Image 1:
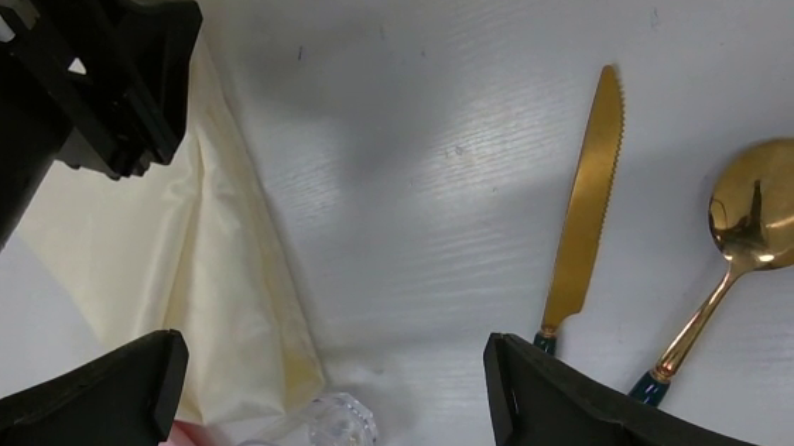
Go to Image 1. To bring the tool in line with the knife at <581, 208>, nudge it right.
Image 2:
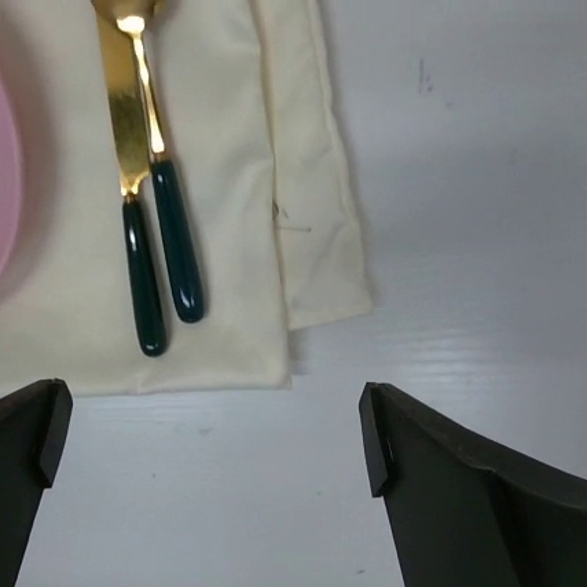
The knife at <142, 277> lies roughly 14.0 centimetres from the fingertips.
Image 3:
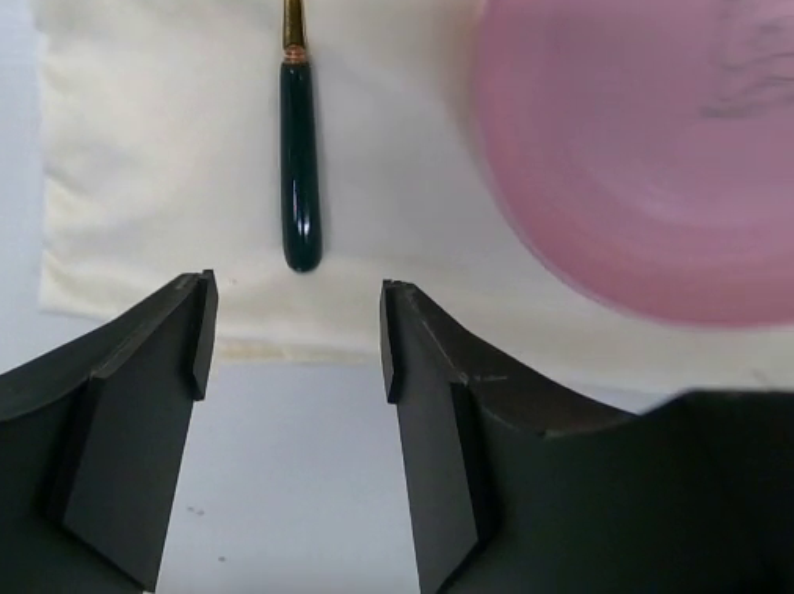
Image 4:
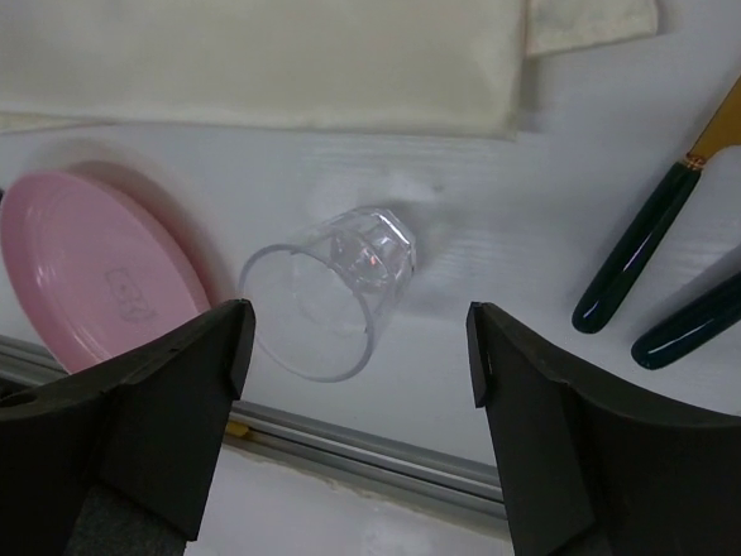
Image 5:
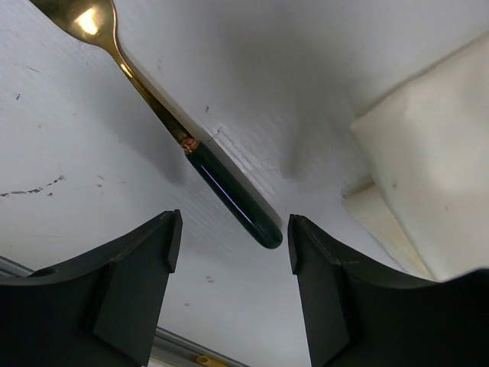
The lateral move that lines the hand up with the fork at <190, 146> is 1.8 centimetres to the left.
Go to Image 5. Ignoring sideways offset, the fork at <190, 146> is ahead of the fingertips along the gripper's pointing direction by 1.7 centimetres.
